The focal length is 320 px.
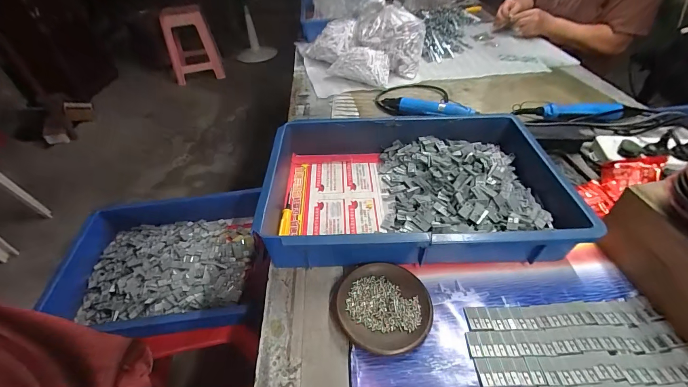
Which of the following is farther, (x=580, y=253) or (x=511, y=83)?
(x=511, y=83)

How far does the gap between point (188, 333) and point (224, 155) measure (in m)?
1.33

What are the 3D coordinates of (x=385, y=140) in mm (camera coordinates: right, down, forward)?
(79, -101, 602)

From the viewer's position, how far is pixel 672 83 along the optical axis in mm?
1241

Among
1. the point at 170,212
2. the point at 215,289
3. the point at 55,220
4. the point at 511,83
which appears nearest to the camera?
the point at 215,289

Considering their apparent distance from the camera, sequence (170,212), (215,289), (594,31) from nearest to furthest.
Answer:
(215,289) → (170,212) → (594,31)

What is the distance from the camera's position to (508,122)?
0.57 metres

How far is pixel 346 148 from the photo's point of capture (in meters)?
0.61

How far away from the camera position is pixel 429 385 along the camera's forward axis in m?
0.33

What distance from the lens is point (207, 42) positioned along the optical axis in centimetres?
247.8

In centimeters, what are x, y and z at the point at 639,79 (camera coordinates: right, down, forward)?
(126.8, -48.8, 135.9)

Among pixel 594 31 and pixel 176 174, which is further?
pixel 176 174

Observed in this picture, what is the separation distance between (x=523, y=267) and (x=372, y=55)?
621 millimetres

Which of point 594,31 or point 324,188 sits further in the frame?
point 594,31

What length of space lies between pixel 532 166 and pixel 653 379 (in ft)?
1.01

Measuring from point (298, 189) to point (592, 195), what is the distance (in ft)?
1.53

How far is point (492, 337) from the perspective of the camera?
363 mm

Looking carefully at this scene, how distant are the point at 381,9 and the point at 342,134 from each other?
18.55 inches

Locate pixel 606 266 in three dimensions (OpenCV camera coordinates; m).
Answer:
(0.355, 0.098, 0.428)

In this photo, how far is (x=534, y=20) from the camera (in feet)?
3.37

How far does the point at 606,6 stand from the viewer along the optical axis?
970 millimetres

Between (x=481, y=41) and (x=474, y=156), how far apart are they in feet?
2.44

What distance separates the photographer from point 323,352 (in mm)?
358
